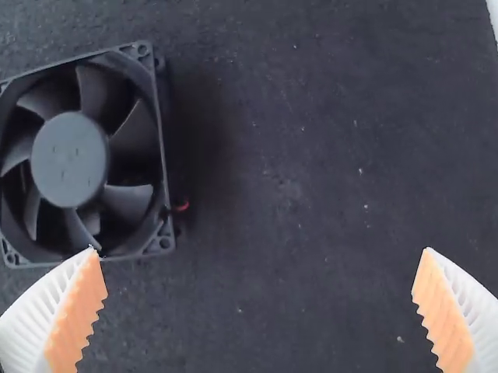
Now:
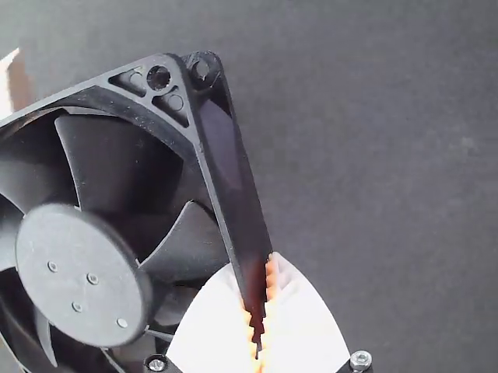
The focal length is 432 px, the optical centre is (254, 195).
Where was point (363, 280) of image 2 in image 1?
[121, 358]
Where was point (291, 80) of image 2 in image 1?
[46, 62]
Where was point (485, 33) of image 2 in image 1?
[376, 12]
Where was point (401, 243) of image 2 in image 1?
[173, 320]
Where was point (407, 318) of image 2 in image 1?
out of view
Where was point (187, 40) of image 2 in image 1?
out of view
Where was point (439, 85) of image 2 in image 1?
[268, 84]
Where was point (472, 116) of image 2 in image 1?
[320, 140]
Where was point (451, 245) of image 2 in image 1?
[254, 334]
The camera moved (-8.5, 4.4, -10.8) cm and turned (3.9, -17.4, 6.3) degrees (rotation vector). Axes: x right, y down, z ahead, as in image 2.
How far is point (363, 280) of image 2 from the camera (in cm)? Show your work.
Match in image 1: (121, 358)
Lens distortion: too large to triangulate
Estimated depth ≈ 33.2 cm
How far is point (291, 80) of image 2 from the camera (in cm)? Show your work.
Match in image 1: (46, 62)
Lens distortion: too large to triangulate
Estimated depth ≈ 33.6 cm
